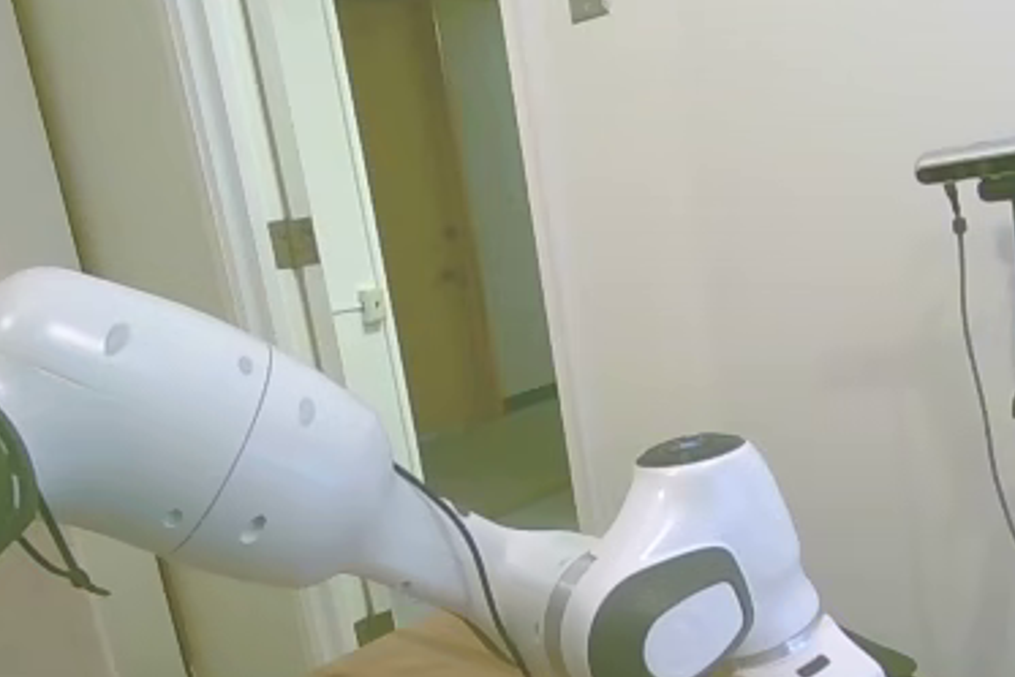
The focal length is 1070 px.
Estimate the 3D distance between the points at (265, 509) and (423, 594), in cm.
19.2
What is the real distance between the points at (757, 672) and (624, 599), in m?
0.122
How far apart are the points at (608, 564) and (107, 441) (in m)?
0.271
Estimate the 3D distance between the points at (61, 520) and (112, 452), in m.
0.046
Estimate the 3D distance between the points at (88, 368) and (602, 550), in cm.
29.1
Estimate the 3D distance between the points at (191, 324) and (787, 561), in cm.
36.0
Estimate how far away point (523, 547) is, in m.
0.675
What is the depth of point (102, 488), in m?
0.434
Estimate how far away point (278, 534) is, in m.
0.466
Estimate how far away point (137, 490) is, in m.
0.439
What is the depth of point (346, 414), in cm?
48.6
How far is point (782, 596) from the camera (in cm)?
65.1
